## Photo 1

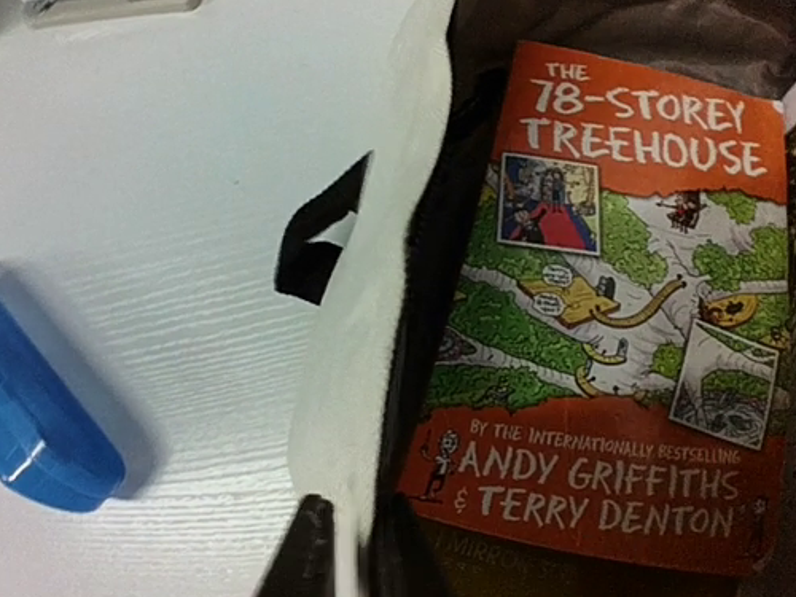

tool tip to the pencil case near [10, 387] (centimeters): 18.6
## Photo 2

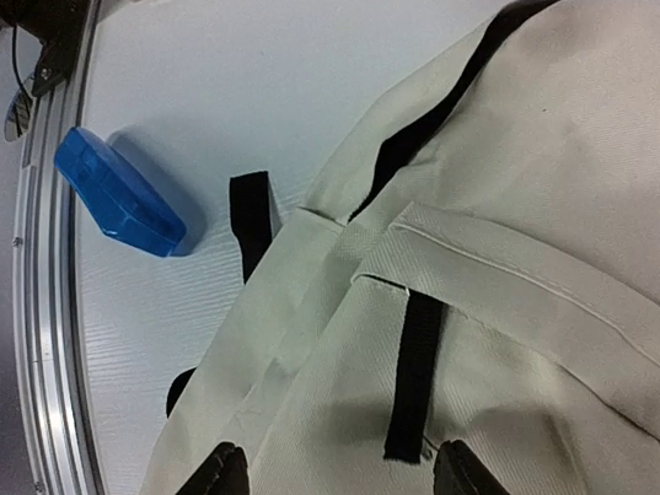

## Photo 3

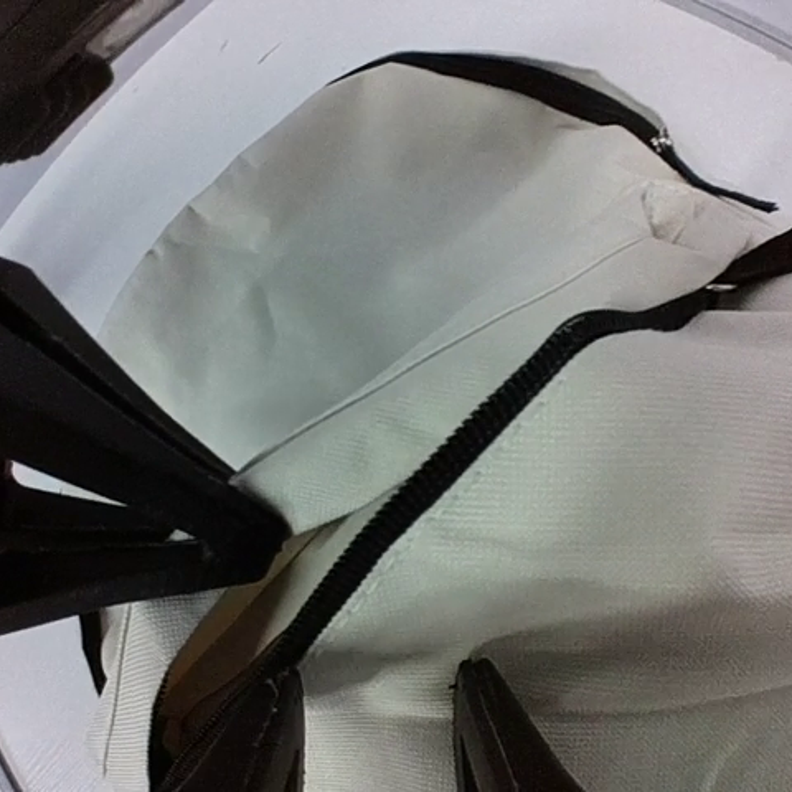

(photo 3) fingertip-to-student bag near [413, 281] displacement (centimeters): right: 0.9 / up: 3.3 / forward: 14.7
